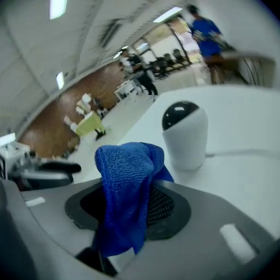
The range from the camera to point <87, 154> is 6.8 feet.
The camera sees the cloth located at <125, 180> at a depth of 0.2 feet.
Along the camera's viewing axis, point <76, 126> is 10.2 feet out.
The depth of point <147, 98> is 8.8 feet.
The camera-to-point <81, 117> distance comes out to 11.2 feet.
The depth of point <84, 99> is 10.0 feet.
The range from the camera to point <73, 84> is 9.0 feet.
